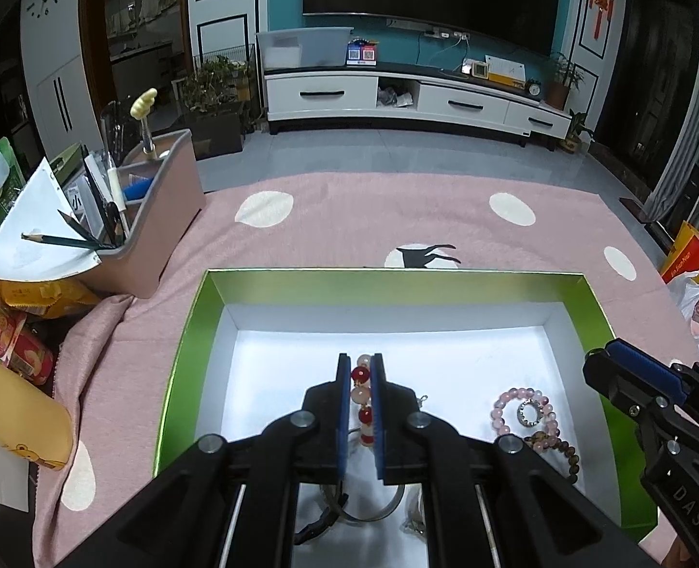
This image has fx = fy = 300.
sensor-to-surface at <539, 134> distance	1.698 m
measured distance the surface at <378, 252> to the surface at <333, 57>	1.506 m
viewer distance to the surface at <496, 194>	0.374 m
distance from camera to the surface at <509, 201>	0.369 m
the surface at <333, 57> range from camera	1.238 m
